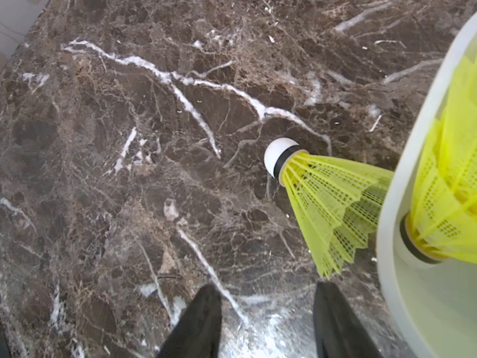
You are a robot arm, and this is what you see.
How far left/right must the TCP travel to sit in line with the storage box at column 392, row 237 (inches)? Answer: right by 2
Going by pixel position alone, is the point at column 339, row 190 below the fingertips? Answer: no
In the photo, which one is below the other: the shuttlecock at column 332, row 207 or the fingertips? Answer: the fingertips
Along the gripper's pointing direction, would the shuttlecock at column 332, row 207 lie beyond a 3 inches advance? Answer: no
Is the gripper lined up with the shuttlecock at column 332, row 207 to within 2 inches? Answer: yes
